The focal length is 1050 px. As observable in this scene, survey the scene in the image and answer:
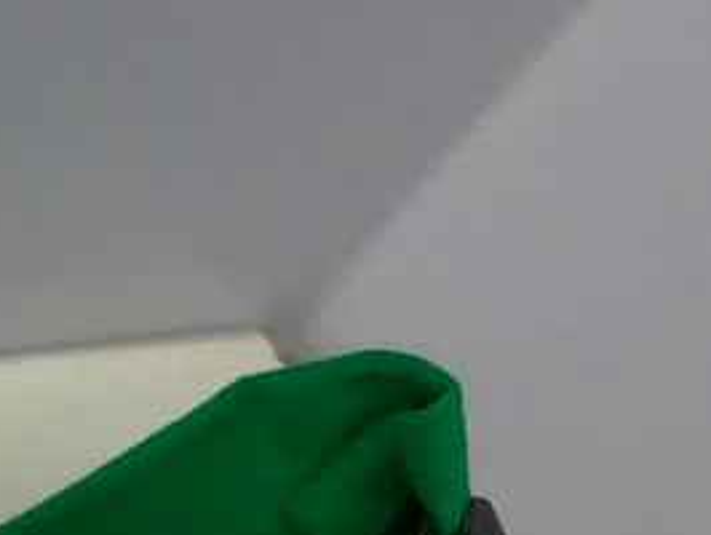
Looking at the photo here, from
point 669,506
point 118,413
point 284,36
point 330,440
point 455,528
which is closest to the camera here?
point 455,528

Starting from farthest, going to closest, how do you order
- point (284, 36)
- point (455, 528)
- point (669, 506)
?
1. point (669, 506)
2. point (284, 36)
3. point (455, 528)

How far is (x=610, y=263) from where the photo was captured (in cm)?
71.6

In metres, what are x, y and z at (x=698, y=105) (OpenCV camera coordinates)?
(0.223, -0.105, 0.671)

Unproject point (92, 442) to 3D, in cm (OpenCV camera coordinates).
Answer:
(-18.0, 12.2, 74.1)

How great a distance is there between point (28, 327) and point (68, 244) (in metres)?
0.093

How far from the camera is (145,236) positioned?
0.717m

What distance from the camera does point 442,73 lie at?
0.717m

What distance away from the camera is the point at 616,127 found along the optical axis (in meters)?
0.712

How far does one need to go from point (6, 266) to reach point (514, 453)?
0.373 m

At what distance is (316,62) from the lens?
0.646 m

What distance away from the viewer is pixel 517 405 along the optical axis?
77.1 centimetres

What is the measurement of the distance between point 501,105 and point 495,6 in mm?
105

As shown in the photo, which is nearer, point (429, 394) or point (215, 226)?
point (429, 394)

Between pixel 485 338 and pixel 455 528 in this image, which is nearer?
pixel 455 528

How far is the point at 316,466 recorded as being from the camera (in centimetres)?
16.4

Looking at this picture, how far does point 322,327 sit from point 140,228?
24.0cm

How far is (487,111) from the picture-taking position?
2.560 ft

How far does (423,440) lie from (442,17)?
1.833 feet

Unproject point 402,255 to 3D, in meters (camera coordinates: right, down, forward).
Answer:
(0.039, -0.009, 0.842)

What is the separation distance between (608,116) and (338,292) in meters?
0.285

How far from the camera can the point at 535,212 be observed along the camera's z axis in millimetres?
757
